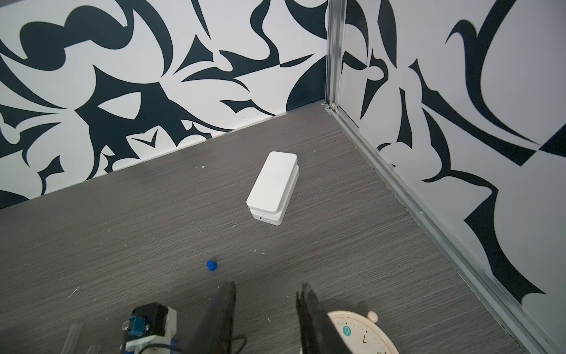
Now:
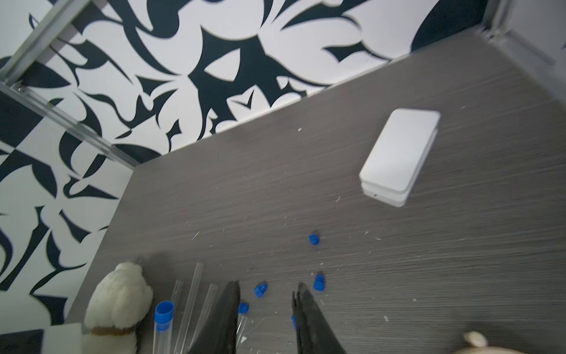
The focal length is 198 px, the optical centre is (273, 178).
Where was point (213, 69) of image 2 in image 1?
[109, 107]
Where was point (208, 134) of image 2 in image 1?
[102, 173]
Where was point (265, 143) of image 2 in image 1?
[169, 180]
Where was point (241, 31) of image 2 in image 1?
[141, 77]
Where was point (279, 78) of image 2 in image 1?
[183, 121]
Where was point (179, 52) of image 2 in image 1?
[64, 86]
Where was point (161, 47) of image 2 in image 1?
[39, 78]
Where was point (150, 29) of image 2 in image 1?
[24, 59]
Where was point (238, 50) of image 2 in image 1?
[138, 92]
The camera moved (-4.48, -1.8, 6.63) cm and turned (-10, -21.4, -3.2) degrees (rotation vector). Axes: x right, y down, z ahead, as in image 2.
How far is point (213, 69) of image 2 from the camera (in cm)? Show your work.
Match in image 1: (109, 107)
Lens distortion: small, but non-square pixels can throw off triangulation
Depth ~ 54.6 cm
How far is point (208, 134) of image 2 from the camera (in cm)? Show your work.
Match in image 1: (102, 173)
Lens distortion: small
Without the rotation = (102, 173) rotated by (10, 21.4, 3.2) degrees = (202, 136)
Disparity in x = 202 - 208 = -6 px, too small to triangulate
Depth ~ 72.7 cm
